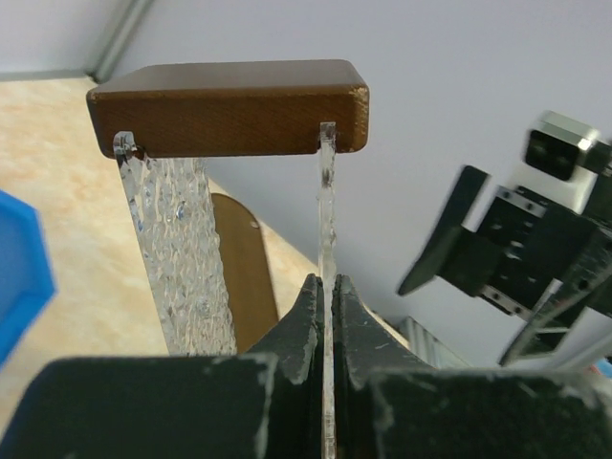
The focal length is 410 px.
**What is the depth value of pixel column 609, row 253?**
26.8 centimeters

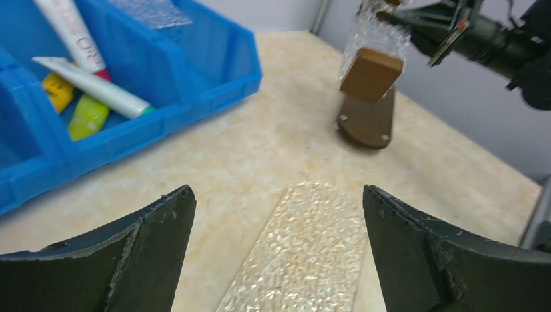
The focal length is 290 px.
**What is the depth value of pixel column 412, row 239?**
9.4 centimeters

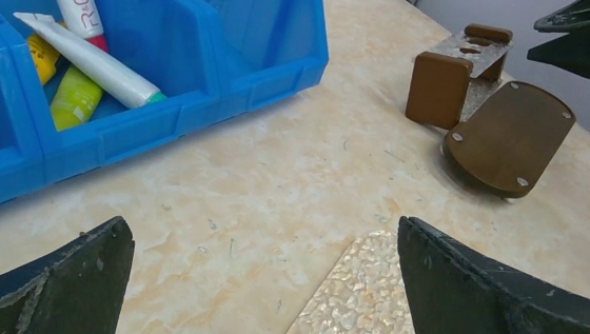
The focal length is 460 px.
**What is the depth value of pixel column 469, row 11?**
87.6 centimeters

